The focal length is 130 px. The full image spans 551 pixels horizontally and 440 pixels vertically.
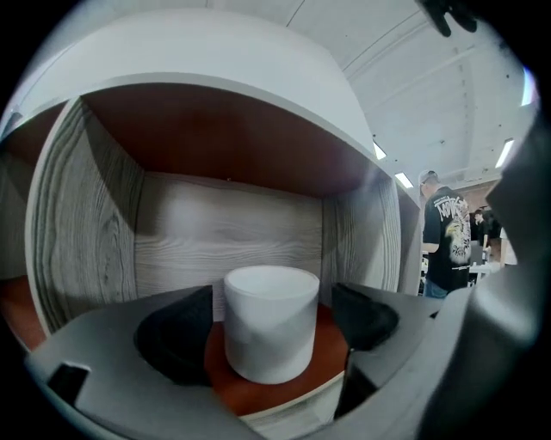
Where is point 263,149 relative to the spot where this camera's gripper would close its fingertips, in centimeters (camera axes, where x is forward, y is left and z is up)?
(0.4, 2.0, 12.1)

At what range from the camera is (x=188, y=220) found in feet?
0.540

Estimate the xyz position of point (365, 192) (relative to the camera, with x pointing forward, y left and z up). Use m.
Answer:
(0.163, -0.129, 0.041)

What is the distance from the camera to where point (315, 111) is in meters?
0.305

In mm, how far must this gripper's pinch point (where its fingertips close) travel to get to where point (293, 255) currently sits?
117

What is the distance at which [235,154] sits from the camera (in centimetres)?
12.1

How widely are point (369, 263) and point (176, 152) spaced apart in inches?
10.50

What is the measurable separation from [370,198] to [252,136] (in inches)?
6.57

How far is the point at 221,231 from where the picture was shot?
0.598 feet

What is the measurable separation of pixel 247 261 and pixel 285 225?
0.286 ft

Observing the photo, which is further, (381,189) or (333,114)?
(333,114)

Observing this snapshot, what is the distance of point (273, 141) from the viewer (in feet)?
0.337

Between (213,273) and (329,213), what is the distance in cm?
21.5

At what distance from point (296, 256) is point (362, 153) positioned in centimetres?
18.5

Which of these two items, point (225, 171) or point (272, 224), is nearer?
point (225, 171)

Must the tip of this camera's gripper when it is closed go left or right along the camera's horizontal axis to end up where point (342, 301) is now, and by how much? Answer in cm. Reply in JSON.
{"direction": "right", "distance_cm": 4.1}

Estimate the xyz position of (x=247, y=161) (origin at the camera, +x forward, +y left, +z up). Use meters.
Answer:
(0.134, 0.031, 0.066)

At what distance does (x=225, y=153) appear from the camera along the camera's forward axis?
11.9 centimetres

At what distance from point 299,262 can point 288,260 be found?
2.2 centimetres

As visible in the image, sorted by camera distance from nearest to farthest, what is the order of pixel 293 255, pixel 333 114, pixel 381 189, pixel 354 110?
1. pixel 381 189
2. pixel 293 255
3. pixel 333 114
4. pixel 354 110

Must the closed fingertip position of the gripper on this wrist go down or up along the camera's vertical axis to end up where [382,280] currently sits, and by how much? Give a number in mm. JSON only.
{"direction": "down", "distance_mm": 23}

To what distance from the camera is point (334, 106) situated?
0.363 m

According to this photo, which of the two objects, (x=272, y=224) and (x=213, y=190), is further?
(x=272, y=224)

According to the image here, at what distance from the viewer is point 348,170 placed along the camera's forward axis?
0.447 ft

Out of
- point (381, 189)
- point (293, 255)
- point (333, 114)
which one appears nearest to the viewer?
point (381, 189)

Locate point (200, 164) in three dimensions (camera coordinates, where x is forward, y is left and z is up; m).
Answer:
(0.137, 0.091, 0.067)

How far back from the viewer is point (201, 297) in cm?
7.8
